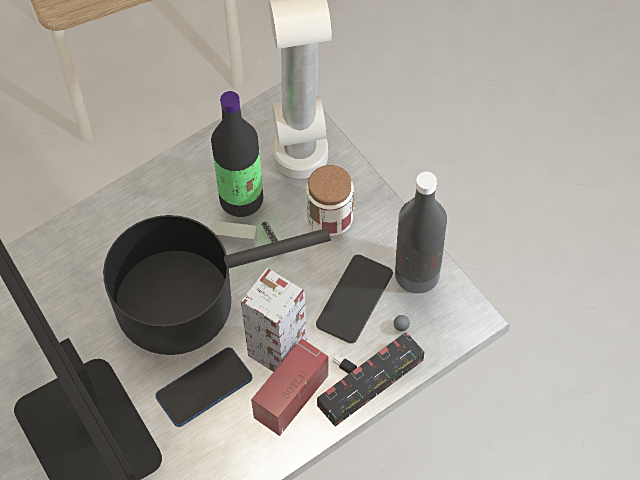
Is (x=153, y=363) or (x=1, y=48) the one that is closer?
(x=153, y=363)

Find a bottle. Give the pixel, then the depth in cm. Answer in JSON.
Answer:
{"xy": [236, 160], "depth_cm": 234.6}

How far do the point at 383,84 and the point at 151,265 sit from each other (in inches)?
47.16

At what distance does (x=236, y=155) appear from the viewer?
2.338 meters

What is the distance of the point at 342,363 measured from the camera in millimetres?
2355

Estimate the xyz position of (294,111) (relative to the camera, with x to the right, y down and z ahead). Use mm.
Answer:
(-41, -208, 2365)

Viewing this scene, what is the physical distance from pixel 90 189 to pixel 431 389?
91.4 centimetres

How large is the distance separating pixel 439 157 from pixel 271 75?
18.04 inches

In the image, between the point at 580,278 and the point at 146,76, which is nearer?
the point at 580,278

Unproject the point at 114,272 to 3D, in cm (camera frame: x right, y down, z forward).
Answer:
(-33.6, 5.3, 239.2)

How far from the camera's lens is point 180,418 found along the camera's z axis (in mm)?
2320

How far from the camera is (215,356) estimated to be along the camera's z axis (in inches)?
93.35

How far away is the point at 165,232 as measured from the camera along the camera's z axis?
2.417 m

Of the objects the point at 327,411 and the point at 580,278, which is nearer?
the point at 327,411

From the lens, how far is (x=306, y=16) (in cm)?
209.6

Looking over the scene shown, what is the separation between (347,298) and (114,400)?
1.360ft

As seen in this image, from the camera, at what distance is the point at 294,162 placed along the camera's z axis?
251.6 cm

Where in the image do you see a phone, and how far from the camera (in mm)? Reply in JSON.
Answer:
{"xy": [203, 386], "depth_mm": 2346}

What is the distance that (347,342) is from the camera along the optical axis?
93.97 inches
